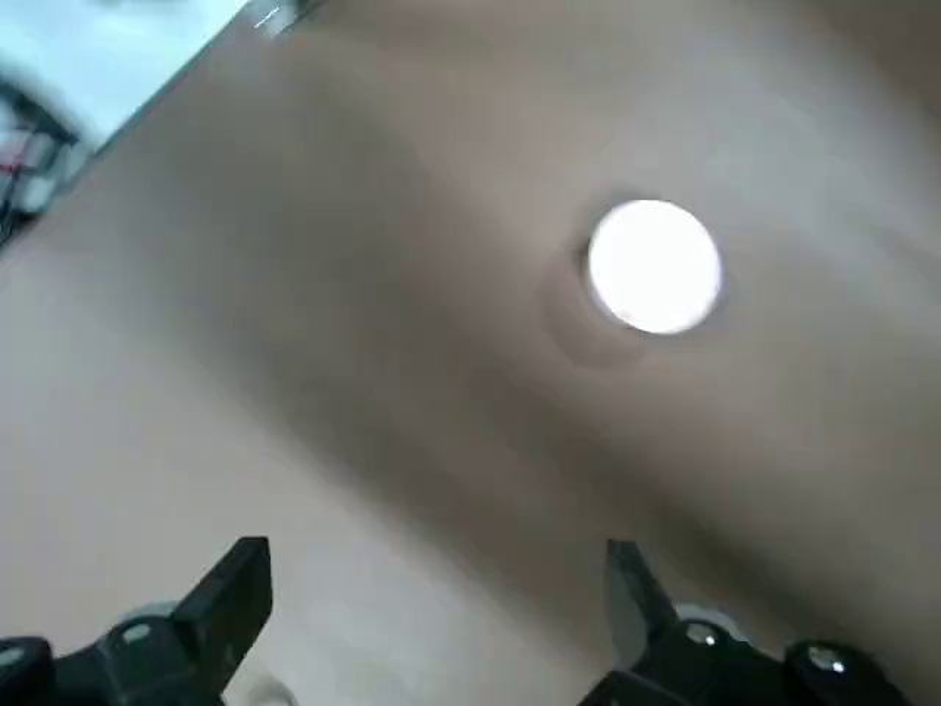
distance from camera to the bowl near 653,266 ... 21 inches
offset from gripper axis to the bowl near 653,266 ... right: 7 inches / up: 4 inches
